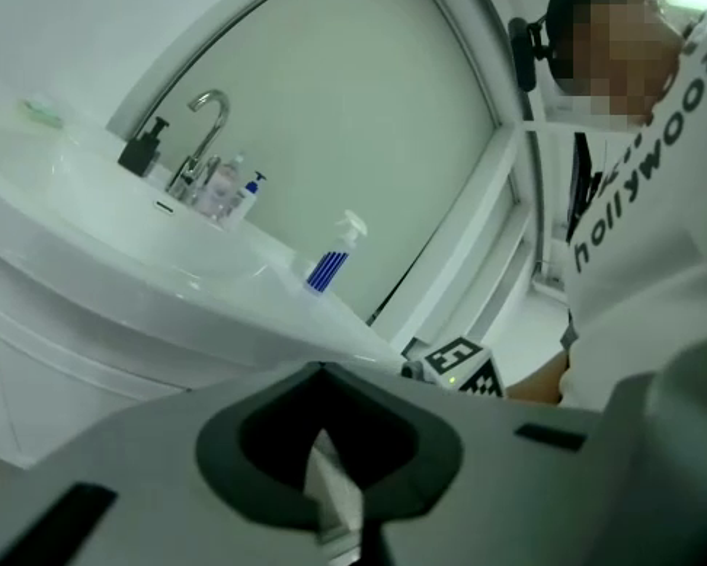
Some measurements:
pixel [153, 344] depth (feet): 0.5
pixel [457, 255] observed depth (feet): 4.7
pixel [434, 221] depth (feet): 4.7
